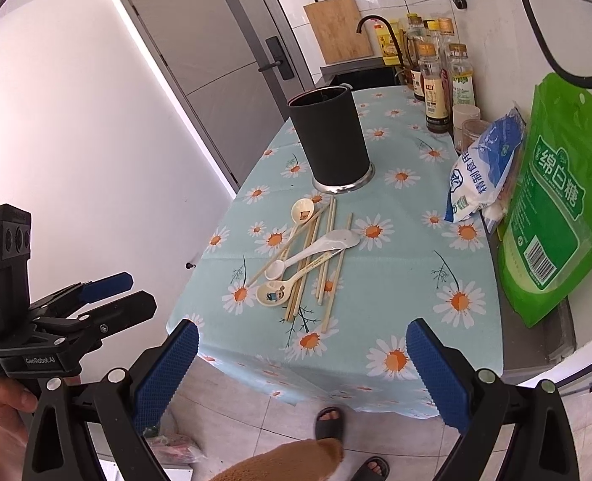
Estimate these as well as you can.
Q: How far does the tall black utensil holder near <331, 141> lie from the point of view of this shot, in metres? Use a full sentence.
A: Along the camera's viewing axis, the tall black utensil holder near <331, 141> is 0.375 metres out.
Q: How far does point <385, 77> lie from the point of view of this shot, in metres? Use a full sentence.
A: Along the camera's viewing axis, point <385, 77> is 1.035 metres out.
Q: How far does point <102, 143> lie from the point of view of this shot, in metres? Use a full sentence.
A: Along the camera's viewing axis, point <102, 143> is 1.098 metres out.
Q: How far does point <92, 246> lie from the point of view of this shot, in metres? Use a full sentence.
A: Along the camera's viewing axis, point <92, 246> is 1.095 metres out.
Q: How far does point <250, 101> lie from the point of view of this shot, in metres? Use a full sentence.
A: Along the camera's viewing axis, point <250, 101> is 1.450 metres out.
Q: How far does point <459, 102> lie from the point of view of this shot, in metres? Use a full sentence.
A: Along the camera's viewing axis, point <459, 102> is 0.357 metres out.
